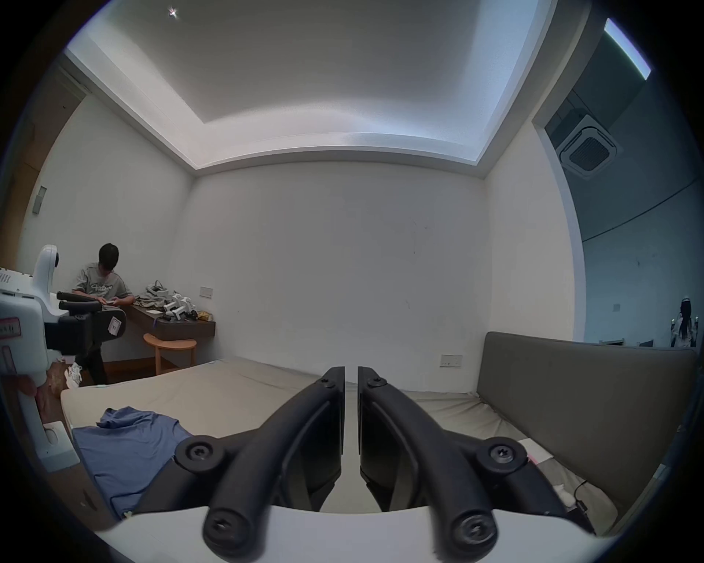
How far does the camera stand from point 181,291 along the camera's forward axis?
1689 millimetres

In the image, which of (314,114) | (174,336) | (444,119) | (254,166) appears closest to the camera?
(174,336)

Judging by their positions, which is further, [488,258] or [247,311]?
[247,311]

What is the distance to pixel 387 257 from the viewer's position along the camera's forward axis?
1504 millimetres

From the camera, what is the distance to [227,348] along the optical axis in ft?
5.08

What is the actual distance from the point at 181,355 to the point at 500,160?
9.549 feet

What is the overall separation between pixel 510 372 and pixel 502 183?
134.2 cm

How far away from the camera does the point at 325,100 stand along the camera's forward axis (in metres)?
1.34

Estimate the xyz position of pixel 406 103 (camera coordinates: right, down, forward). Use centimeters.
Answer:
(44.6, -146.7, 125.9)

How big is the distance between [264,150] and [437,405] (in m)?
2.64

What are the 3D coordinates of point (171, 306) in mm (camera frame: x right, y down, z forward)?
(-1527, 208, 1316)

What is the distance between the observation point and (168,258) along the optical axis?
174.6 cm

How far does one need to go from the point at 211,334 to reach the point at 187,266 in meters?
0.80

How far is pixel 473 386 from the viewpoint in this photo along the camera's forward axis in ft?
4.20

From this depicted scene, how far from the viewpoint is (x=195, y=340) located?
1.36 m

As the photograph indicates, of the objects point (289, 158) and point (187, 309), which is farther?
point (289, 158)

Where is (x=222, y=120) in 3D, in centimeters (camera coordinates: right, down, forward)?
(-135.0, -167.7, 144.6)

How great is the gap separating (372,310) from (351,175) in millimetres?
1138

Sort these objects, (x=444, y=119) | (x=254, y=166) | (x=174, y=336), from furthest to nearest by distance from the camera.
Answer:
1. (x=254, y=166)
2. (x=444, y=119)
3. (x=174, y=336)

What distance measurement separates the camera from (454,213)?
149.5 centimetres

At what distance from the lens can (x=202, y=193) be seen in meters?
1.84

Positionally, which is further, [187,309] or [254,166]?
[254,166]

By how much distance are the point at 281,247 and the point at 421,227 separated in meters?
1.12
